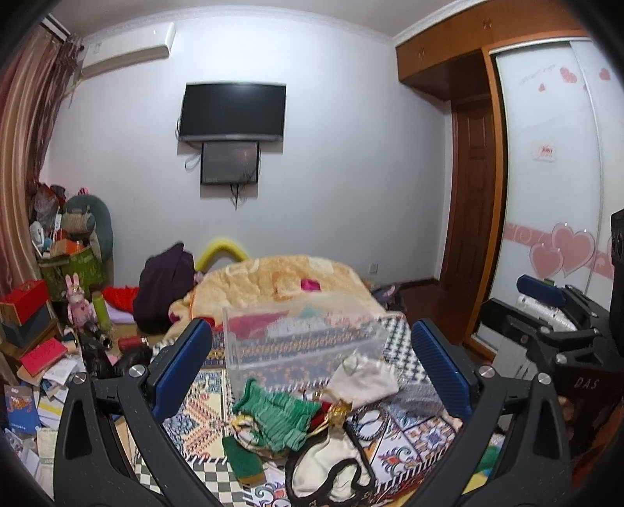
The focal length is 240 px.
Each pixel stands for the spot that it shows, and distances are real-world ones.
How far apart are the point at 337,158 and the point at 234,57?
3.852ft

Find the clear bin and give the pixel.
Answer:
[304, 339]

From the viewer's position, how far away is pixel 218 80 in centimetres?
131.9

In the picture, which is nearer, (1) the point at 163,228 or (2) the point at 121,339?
(2) the point at 121,339

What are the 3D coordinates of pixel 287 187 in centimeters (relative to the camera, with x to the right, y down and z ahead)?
(-18.6, -46.9, 171.2)

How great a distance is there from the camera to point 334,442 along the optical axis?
22.8cm

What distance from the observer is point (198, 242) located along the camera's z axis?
5.255 ft

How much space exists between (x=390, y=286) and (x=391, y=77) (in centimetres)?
189.8

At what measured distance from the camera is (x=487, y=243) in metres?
1.718

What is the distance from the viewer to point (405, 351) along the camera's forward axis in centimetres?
41.8

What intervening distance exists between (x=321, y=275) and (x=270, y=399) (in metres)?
0.800

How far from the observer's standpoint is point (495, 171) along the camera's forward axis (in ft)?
5.104

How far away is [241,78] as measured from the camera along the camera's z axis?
137.2 cm

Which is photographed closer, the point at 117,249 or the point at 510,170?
the point at 510,170

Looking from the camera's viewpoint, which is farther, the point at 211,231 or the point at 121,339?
the point at 211,231

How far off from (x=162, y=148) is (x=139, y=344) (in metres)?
1.331

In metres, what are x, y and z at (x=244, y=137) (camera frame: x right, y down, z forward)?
(-0.462, -0.777, 1.449)

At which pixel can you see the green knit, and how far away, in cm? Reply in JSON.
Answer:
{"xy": [279, 417], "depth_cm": 22.3}

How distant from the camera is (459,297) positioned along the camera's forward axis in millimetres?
2072
